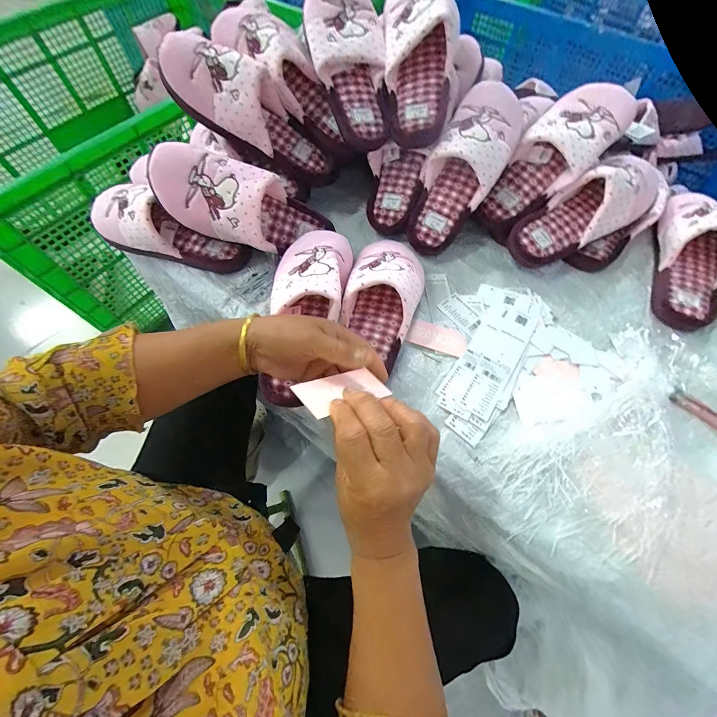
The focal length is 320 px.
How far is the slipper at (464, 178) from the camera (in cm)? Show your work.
Edges: (509, 87), (414, 249)
True span parallel to the image plane: about 28.6 cm
Span in the image = sqrt((509 - 414)^2 + (249 - 87)^2) = 188 px
Distance from the camera = focal length * true span / span in the image = 320 * 28.6 / 188 = 48.7 cm
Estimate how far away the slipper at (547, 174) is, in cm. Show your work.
Edges: (482, 225), (625, 89)
True span parallel to the image plane: about 30.5 cm
Span in the image = sqrt((625 - 482)^2 + (225 - 89)^2) = 197 px
Distance from the camera = focal length * true span / span in the image = 320 * 30.5 / 197 = 49.5 cm
